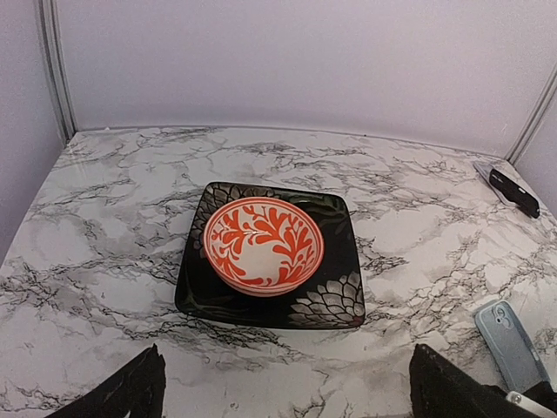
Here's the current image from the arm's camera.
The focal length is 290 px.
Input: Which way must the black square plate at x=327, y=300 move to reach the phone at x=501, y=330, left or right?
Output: right
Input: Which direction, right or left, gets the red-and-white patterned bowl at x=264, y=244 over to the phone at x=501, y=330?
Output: right
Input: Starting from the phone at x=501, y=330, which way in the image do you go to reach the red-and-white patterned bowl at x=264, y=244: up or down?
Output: up
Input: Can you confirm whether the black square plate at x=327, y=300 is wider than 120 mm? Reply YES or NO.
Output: YES
